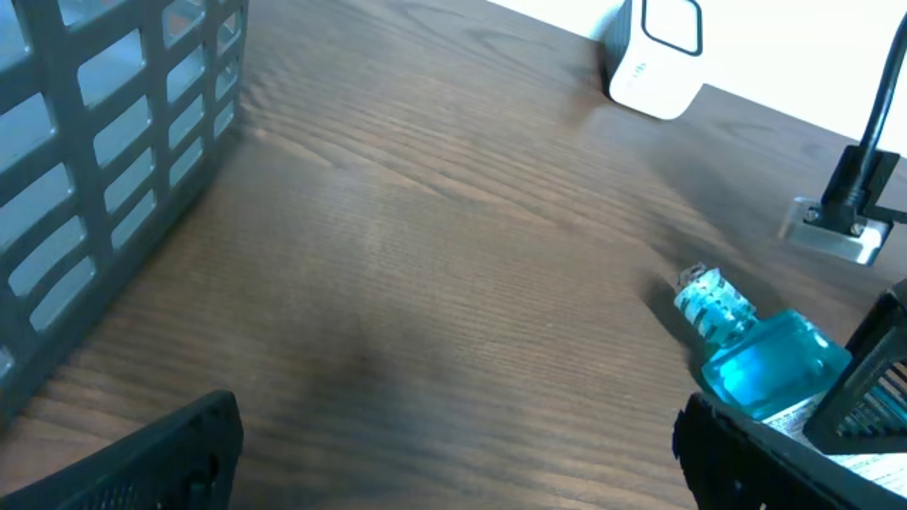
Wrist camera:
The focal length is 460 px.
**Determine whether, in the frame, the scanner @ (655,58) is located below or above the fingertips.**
above

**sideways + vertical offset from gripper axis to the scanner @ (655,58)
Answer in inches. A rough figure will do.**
right 7 inches, then up 2 inches

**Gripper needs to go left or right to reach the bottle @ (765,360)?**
right

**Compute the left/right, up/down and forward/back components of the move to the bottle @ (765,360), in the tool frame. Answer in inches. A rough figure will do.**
right 7 inches, then down 4 inches, then forward 5 inches

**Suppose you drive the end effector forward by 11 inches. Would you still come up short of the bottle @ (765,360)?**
no

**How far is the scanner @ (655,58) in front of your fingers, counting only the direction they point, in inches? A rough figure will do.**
about 15 inches

